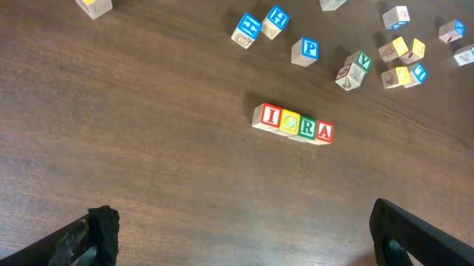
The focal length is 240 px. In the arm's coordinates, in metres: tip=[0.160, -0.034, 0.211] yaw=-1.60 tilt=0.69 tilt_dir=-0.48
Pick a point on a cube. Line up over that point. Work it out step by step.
Cube: pixel (324, 132)
Spot straight below the gripper: (175, 184)
Offset right in the picture ≈ 0.210 m
Offset up in the picture ≈ 0.076 m
Picture right, in the arm's axes = (cos(yaw), sin(yaw)) = (cos(-1.60), sin(-1.60)) = (-0.029, -1.000)
Picture up, in the arm's axes = (-sin(yaw), cos(yaw)) = (1.000, -0.029)
Move = offset right · picture right + offset up · picture up = 0.210 · (-0.029, -1.000) + 0.076 · (1.000, -0.029) = (0.070, -0.212) m
Goal = tip + move = (0.160, -0.034) + (0.070, -0.212) = (0.230, -0.246) m
Length of the move = √(0.070² + (-0.212)²) = 0.223 m
Lined up already (within 0.02 m)? 0.223 ≥ 0.02, so no
